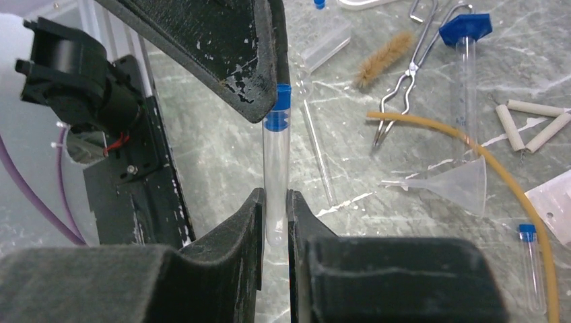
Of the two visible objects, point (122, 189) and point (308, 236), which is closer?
point (308, 236)

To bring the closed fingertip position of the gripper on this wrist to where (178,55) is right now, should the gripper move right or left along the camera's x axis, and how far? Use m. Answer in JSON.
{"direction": "left", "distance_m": 0.031}

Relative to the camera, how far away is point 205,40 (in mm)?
95

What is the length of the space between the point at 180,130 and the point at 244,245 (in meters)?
0.360

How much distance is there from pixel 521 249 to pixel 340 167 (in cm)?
20.3

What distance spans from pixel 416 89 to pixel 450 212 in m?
0.153

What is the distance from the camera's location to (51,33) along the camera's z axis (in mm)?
287

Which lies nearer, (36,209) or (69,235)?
(69,235)

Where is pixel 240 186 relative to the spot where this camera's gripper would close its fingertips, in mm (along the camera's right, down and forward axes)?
(-57, 14, 219)

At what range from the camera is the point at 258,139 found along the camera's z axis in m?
0.381

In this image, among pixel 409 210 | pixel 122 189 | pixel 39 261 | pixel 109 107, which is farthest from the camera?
pixel 122 189

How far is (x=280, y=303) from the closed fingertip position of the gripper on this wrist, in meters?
0.224

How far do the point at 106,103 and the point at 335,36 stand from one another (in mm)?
303

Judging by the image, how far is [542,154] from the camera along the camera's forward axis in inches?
12.49

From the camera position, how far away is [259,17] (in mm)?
94

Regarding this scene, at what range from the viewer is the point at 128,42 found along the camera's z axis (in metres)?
0.465

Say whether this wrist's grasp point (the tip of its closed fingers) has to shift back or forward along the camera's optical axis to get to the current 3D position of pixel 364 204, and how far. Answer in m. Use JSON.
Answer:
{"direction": "forward", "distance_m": 0.187}

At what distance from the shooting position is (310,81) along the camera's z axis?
1.279 feet

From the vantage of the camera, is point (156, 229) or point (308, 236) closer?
point (308, 236)

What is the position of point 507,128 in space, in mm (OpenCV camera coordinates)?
(244, -35, 325)

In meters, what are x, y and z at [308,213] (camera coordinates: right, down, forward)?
(0.007, 0.019, 0.106)

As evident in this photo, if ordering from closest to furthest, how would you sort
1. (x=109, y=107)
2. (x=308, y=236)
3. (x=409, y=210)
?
(x=308, y=236)
(x=409, y=210)
(x=109, y=107)

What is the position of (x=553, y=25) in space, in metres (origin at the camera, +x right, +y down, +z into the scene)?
(0.322, -0.165, 0.354)

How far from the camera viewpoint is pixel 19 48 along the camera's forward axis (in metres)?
0.267

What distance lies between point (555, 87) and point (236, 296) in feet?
1.417

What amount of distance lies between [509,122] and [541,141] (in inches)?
1.43

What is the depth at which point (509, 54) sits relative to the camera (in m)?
0.354
